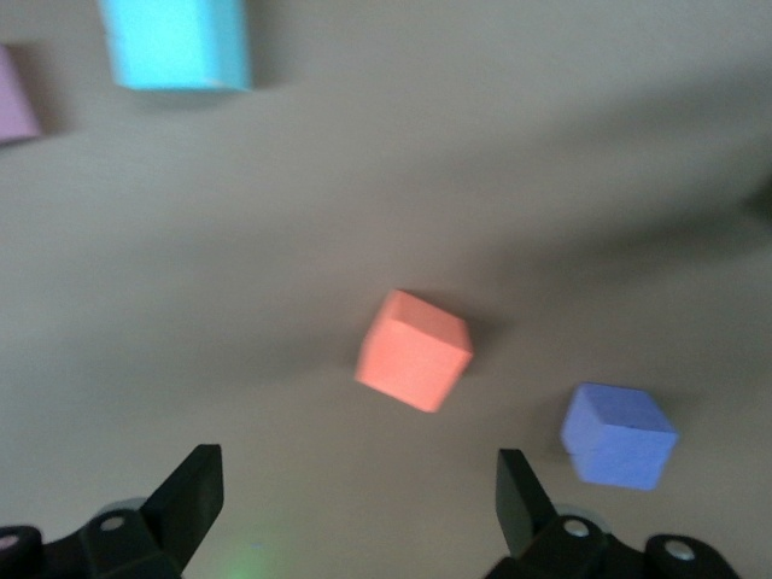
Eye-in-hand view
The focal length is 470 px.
distance, fingertips to the orange block near (416, 349) (centimetres): 18.6
the blue cube near (618, 434) forward distance from tips along the approach axis (centimetres): 19.4
Wrist-cam up/down from the gripper's centerline toward the light blue block near (170, 45): up
the blue cube near (618, 434) lateral position vs fingertips (centimetres; use signs: + is right): +18.8
fingers to the light blue block near (170, 45) forward along the gripper's axis (centimetres): 13.2
jaw alignment to the dark purple block near (25, 129) (centimetres; count right and down as positive): -25.7, -16.7
sideways offset of the light blue block near (170, 45) from fingertips (centimetres; count right as positive): -12.1
